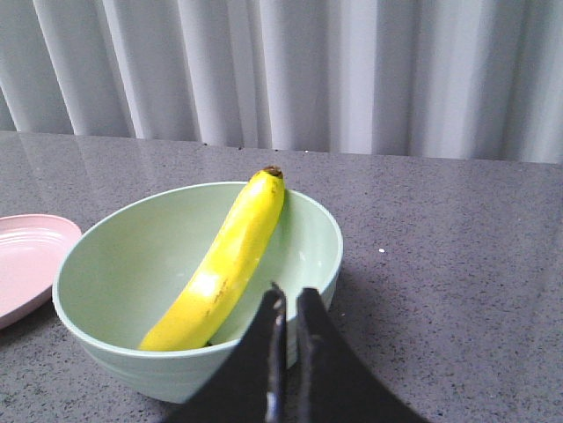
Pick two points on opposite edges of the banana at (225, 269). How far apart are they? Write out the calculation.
True size: about 3.9 cm
Opposite edges: (205, 256), (246, 283)
Apparent size = sqrt((246 - 205)^2 + (283 - 256)^2) = 49 px
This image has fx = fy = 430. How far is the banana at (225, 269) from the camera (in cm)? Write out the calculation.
Distance = focal length * true size / apparent size = 430 * 3.9 / 49 = 34.2 cm
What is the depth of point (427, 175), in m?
0.58
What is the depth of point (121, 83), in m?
0.75
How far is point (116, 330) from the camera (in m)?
0.31
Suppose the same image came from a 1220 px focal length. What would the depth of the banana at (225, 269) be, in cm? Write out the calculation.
Distance = focal length * true size / apparent size = 1220 * 3.9 / 49 = 97.1 cm
